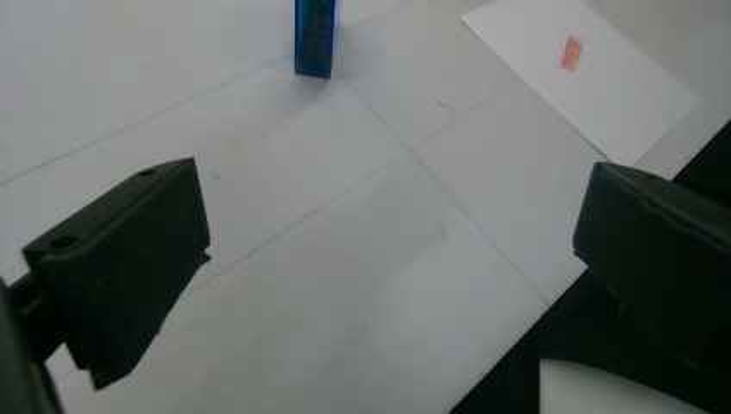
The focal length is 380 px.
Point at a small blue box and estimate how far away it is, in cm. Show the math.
Location: (318, 30)
Opposite edges: (295, 39), (335, 39)
Span in pixels = 335 - 295 = 40 px
Physical span ~ 2.1 cm
Distance from the camera = focal length * physical span / span in pixels = 380 * 2.1 / 40 = 19.9 cm
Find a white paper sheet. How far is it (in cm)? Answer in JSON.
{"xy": [619, 99], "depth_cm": 25.1}
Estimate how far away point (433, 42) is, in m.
0.247
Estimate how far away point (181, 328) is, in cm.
15.4
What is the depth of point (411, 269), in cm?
18.0
